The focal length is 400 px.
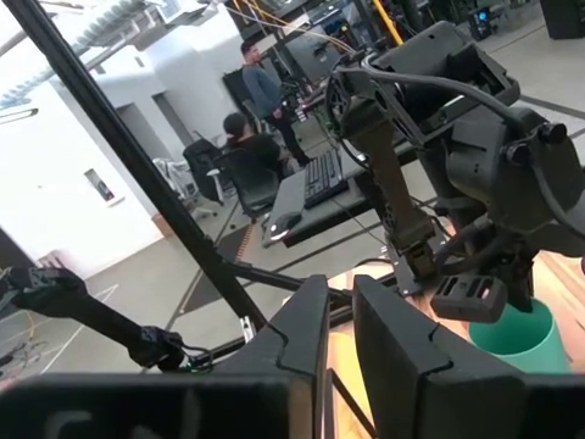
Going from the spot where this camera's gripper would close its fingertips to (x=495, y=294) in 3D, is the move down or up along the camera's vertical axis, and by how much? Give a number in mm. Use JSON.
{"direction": "down", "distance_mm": 40}

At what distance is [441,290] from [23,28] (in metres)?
0.681

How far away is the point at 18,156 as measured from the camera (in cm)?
496.0

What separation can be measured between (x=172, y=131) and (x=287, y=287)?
5.039 meters

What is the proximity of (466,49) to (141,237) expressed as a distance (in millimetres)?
5739

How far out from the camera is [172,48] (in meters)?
5.124

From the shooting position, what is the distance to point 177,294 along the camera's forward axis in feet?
12.619

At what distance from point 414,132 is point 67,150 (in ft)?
18.610

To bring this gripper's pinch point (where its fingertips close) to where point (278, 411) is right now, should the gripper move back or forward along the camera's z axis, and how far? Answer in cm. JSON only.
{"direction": "back", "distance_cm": 7.3}

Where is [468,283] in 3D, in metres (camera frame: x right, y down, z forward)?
(0.146, 0.053, 0.321)

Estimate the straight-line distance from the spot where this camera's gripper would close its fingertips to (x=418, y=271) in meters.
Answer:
0.698

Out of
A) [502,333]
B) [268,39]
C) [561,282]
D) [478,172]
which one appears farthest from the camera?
[268,39]

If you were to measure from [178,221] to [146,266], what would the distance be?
474.4 centimetres

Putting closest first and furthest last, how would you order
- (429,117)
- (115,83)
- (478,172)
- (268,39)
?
(478,172)
(429,117)
(268,39)
(115,83)

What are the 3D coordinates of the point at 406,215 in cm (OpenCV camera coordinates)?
(19.7, -0.7, 67.6)

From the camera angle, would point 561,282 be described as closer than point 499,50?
Yes

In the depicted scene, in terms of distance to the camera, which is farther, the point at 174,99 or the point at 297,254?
the point at 174,99

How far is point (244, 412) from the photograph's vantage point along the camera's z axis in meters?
0.036

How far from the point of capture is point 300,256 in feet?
10.595

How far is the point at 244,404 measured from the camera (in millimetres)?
36

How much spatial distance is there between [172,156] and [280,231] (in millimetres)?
4604

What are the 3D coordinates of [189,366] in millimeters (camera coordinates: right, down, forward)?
(-240, 343, 927)

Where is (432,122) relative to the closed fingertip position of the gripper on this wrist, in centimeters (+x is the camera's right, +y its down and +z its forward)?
(9.0, -9.2, 18.4)

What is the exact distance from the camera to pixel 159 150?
17.663ft

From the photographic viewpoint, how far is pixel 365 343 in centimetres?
9.5

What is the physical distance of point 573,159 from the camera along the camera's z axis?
248 mm

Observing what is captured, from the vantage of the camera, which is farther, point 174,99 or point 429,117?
point 174,99
